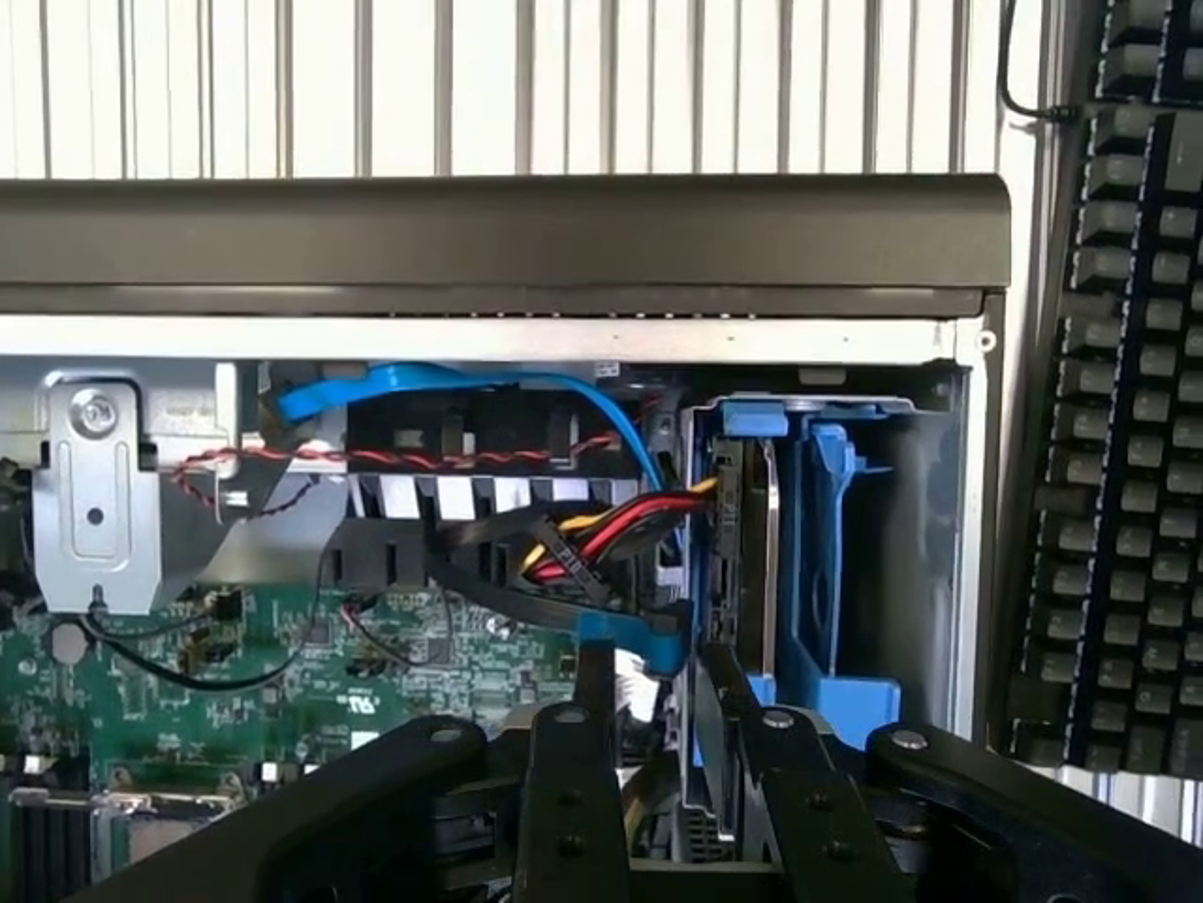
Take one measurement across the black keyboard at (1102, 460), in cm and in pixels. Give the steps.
Real span ≈ 31.6 cm
Edges: (1102, 42), (1102, 770)
Apparent span = 770 − 42 = 728 px
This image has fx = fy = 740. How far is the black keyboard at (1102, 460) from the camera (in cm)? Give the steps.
Distance = focal length × real span ÷ apparent span = 740 × 31.6 ÷ 728 = 32.1 cm
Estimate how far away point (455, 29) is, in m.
0.36
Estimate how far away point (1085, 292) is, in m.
0.32
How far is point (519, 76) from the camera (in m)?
0.36
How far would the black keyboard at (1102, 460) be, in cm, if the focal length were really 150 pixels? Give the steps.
Distance = focal length × real span ÷ apparent span = 150 × 31.6 ÷ 728 = 6.5 cm
